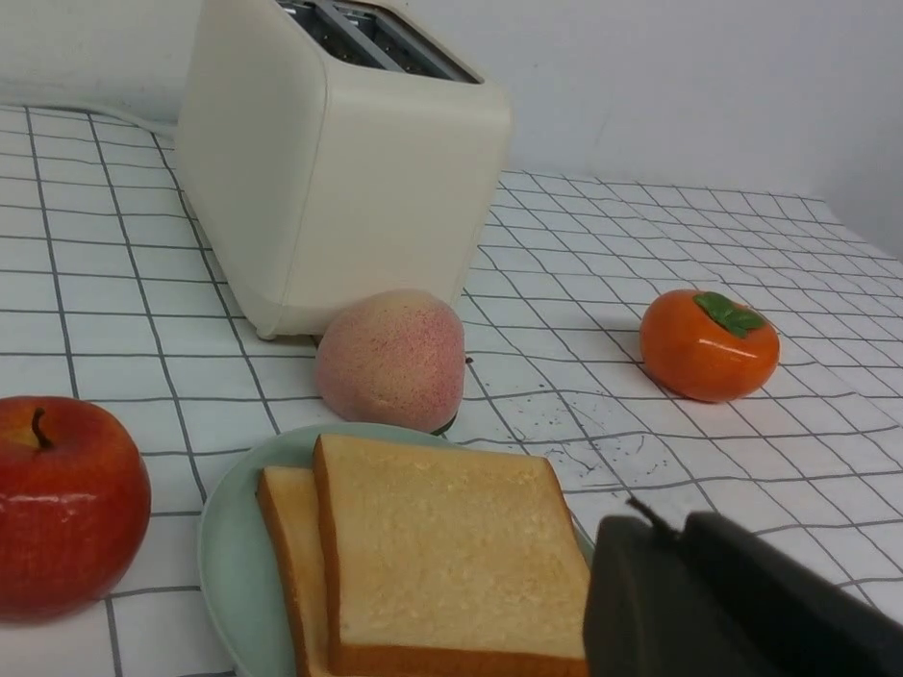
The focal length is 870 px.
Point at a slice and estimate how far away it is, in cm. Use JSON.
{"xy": [453, 559], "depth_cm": 35.1}
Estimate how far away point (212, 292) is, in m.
0.538
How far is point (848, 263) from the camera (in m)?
0.914
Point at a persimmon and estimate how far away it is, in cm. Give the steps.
Pixel: (710, 342)
Edge pixels: (682, 395), (730, 299)
Apparent size = √((730 − 682)² + (395 − 299)²) = 107 px
True size ≈ 7.2 cm
Distance = focal length × true size ÷ apparent size = 870 × 7.2 ÷ 107 = 58.5 cm
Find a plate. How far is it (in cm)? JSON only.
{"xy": [239, 578], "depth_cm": 35.3}
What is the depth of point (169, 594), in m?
0.341
